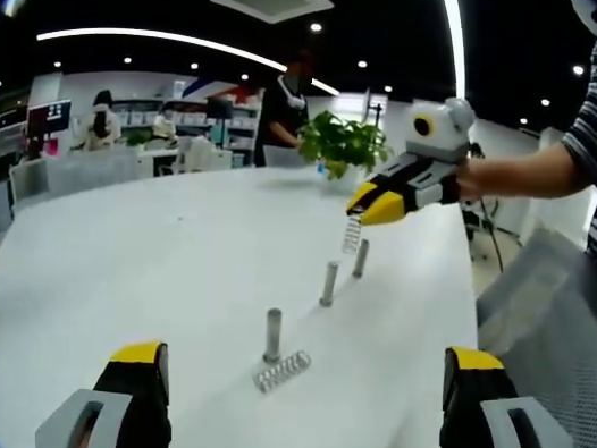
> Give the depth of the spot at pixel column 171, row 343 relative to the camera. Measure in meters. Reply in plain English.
The z-distance from the camera to the spot at pixel column 171, row 343 is 0.19 meters.
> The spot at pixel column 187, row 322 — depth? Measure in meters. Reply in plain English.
From where the picture was taken, the spot at pixel column 187, row 322 is about 0.22 meters away.
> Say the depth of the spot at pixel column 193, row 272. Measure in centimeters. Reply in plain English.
From the lens, the spot at pixel column 193, row 272 is about 31 centimeters away.
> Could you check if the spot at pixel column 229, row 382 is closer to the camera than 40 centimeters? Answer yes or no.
yes
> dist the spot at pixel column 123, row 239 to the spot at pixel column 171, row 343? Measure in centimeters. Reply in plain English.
The distance from the spot at pixel column 123, row 239 to the spot at pixel column 171, row 343 is 29 centimeters.
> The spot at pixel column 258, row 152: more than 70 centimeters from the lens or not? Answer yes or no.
yes
